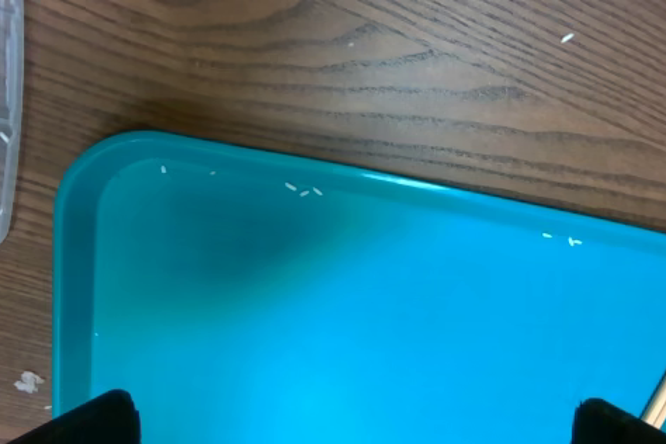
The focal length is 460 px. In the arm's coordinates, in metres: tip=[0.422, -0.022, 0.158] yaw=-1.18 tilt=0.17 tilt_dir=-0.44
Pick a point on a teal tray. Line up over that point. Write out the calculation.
Teal tray: at (360, 336)
Spot straight below the gripper: (318, 216)
Offset right in the image ≈ 0.023 m
Offset up in the image ≈ -0.075 m
Image right, in the arm's axes = (cos(yaw), sin(yaw)) = (cos(-1.18), sin(-1.18)) = (0.381, -0.925)
Image up, in the arm's axes = (-sin(yaw), cos(yaw)) = (0.925, 0.381)
Move = offset right × image right + offset up × image up = 0.023 × (0.381, -0.925) + (-0.075) × (0.925, 0.381) = (-0.061, -0.050) m
Target = tip + move = (0.422, -0.022) + (-0.061, -0.050) = (0.361, -0.072) m
Length of the move = √((-0.061)² + (-0.050)²) = 0.079 m
Already lined up (within 0.02 m)? 0.079 ≥ 0.02, so no
